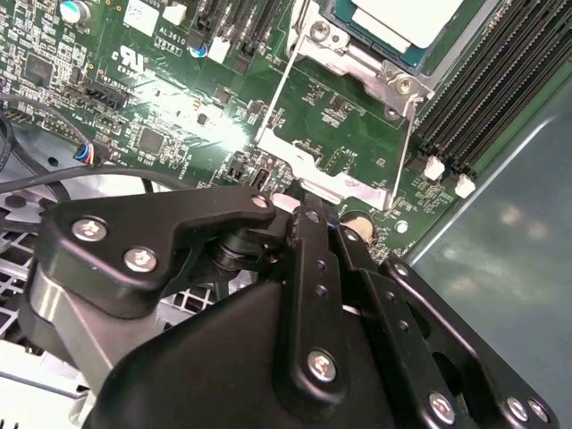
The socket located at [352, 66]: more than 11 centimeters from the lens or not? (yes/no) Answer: Yes
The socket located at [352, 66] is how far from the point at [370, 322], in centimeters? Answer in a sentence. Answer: A straight line from the point at [370, 322] to the socket located at [352, 66] would be 12 centimeters long.
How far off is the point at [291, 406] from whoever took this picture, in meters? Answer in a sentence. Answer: The distance from the camera to the point at [291, 406] is 0.06 meters.
